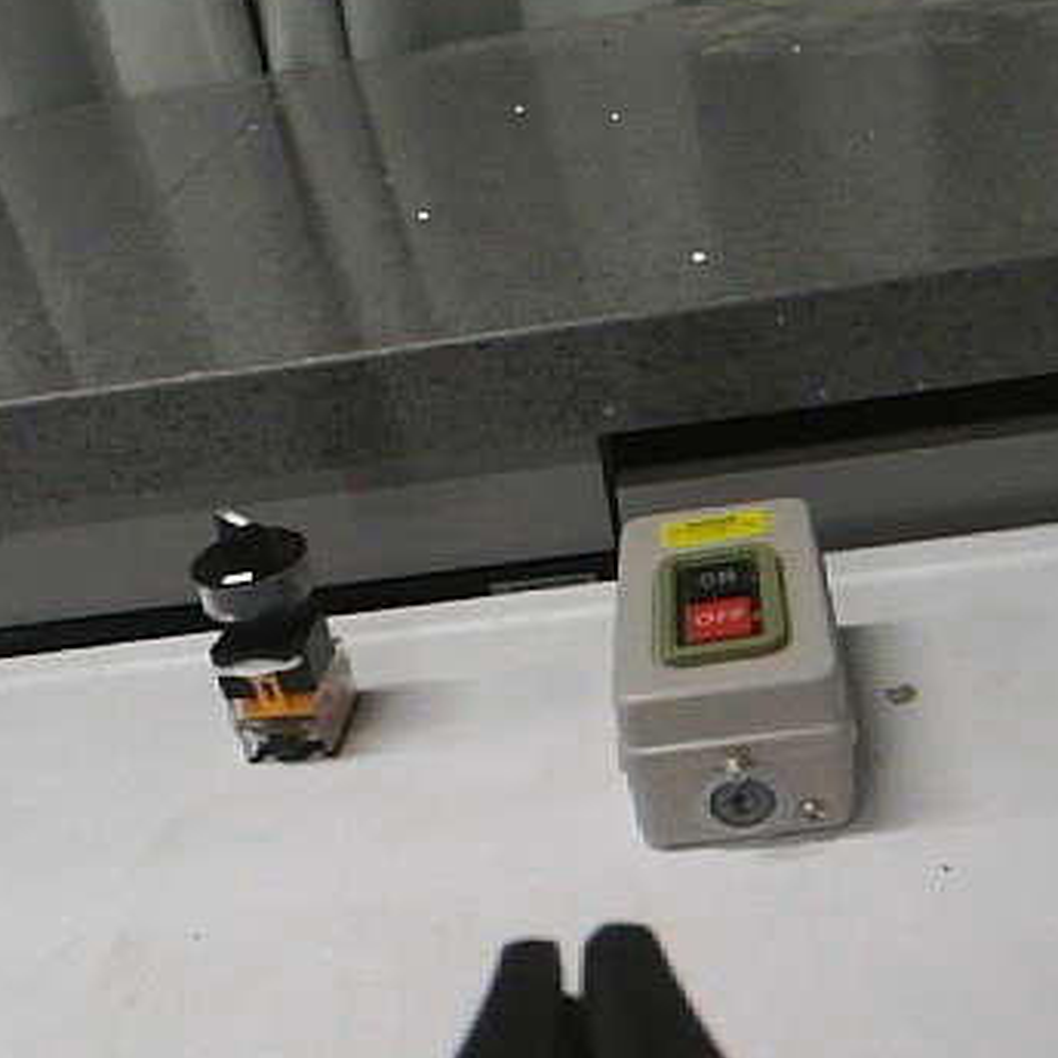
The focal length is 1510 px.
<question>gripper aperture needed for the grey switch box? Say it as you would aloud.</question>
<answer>Six centimetres</answer>
